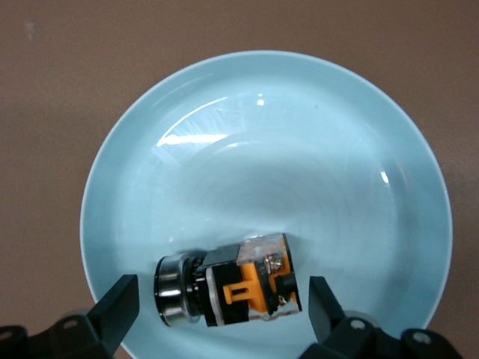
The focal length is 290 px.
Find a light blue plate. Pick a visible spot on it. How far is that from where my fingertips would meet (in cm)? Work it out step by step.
Where the fingertips would meet: pixel (223, 292), depth ~ 16.4 cm
Light blue plate: pixel (262, 112), depth ~ 15.0 cm
Ahead = object depth - fingertip depth = 15.0 - 16.4 = -1.4 cm
Right of the fingertips ~ 2.1 cm
Down from the fingertips ~ -9.9 cm
Total distance = sqrt(ahead**2 + right**2 + down**2) = sqrt((-1.4)**2 + 2.1**2 + (-9.9)**2) = 10.2 cm
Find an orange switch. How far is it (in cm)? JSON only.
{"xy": [233, 290], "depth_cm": 13.3}
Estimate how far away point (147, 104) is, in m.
0.14
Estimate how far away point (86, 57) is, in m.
0.16
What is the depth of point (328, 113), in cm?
14.7
